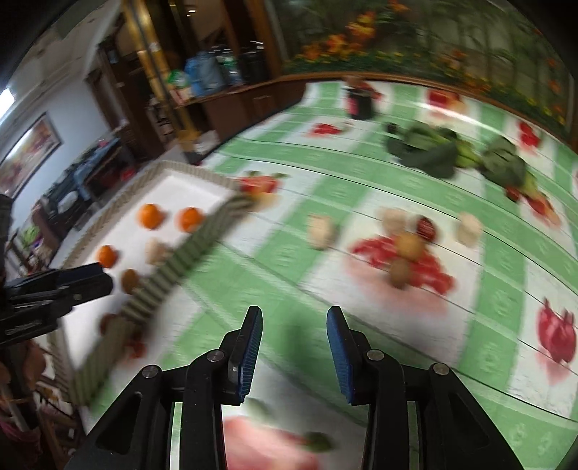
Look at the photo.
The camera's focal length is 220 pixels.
**Question:** From the camera's point of view, is the brown fruit seen at x=130, y=280 or point x=180, y=106 farther away? Tell me briefly.
**Answer:** point x=180, y=106

**Question:** How much distance separates the camera from point x=159, y=257? Tell me briefly.
**Answer:** I'd estimate 8.5 inches.

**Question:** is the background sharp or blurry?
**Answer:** pretty blurry

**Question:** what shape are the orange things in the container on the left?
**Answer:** they look round, like little balls.

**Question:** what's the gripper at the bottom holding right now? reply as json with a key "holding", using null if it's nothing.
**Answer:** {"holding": null}

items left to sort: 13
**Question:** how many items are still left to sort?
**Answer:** there are 13 items left to sort.

